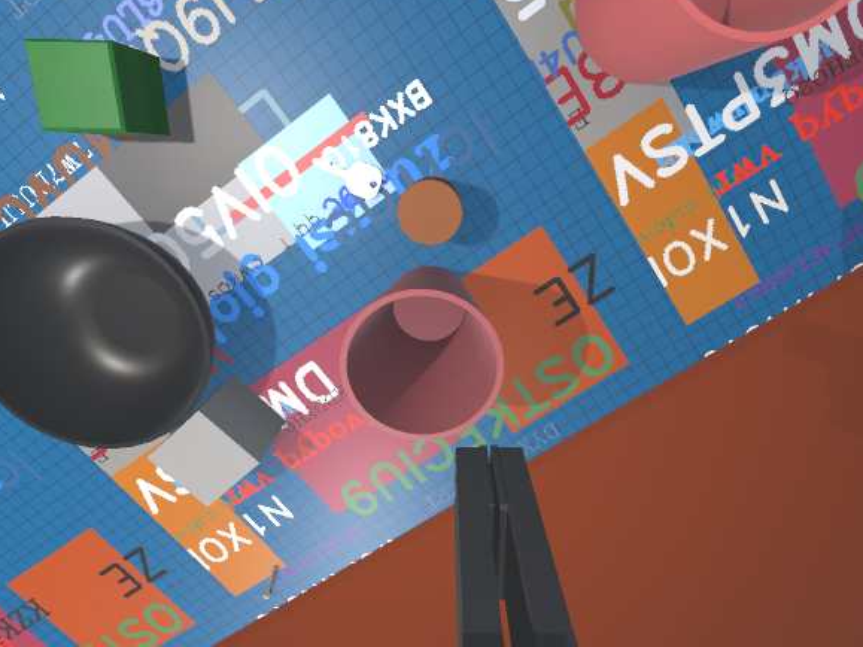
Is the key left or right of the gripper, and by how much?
61 millimeters left, roughly.
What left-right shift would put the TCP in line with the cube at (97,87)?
For the cube at (97,87): 174 millimeters left.
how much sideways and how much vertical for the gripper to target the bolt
You'd go 139 millimeters left and 226 millimeters down.
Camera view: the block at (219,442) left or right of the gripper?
Left, judging by the image.
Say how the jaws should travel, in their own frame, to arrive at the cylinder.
Go 17 millimeters left, 50 millimeters up and 152 millimeters forward.
